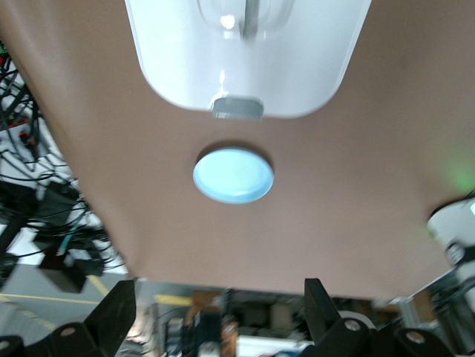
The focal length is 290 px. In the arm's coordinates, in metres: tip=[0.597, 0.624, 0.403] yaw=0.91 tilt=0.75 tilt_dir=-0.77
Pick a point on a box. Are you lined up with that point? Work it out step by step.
Box: at (244, 52)
Spot straight below the gripper: (248, 66)
Error right in the image ≈ -0.005 m
Error up in the image ≈ 0.016 m
Image right, in the arm's axes = (cos(yaw), sin(yaw)) = (cos(0.91), sin(0.91)) = (0.614, 0.790)
Image up, in the arm's axes = (-sin(yaw), cos(yaw)) = (-0.790, 0.614)
Move = error right × image right + error up × image up = -0.005 × (0.614, 0.790) + 0.016 × (-0.790, 0.614) = (-0.016, 0.006) m
Target = tip + move = (0.597, 0.624) + (-0.016, 0.006) = (0.581, 0.630) m
Length of the move = √((-0.016)² + 0.006²) = 0.017 m
Lined up (within 0.02 m)? 0.017 < 0.02, so yes
